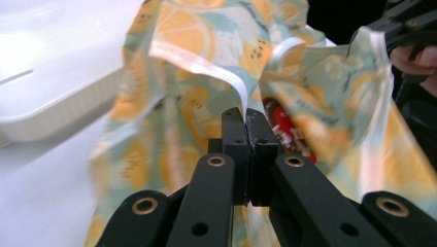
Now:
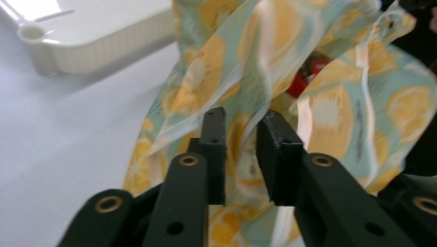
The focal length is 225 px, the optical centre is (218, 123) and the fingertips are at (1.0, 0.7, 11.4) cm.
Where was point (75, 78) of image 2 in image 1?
[31, 146]
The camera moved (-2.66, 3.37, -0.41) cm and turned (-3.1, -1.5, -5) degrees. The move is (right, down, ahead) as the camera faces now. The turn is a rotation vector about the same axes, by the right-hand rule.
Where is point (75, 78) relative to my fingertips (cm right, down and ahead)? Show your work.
Match in image 1: (31, 146)
Lens distortion: small
With the camera's turn undone = (31, 146) rotated by (3.1, 1.5, 5) degrees = (40, 118)
Shift in y = 118 - 78 = 40 px
Pixels from centre = 118 - 123 = -5 px
Depth = (focal length * move down - pixels from centre * move ahead) / shift = (225 * 3.37 - (-5) * (-0.41)) / 40 = (758.25 - 2.05) / 40 = 756.2 / 40 = 18.9 cm
Right of the camera ≈ -12.2 cm
Down from the camera ≈ -3.8 cm
Offset = (right, down, depth) - fingertips = (-12.2, -3.8, 18.9) - (1.0, 0.7, 11.4) = (-13.2, -4.5, 7.5) cm
Between the fingers? no
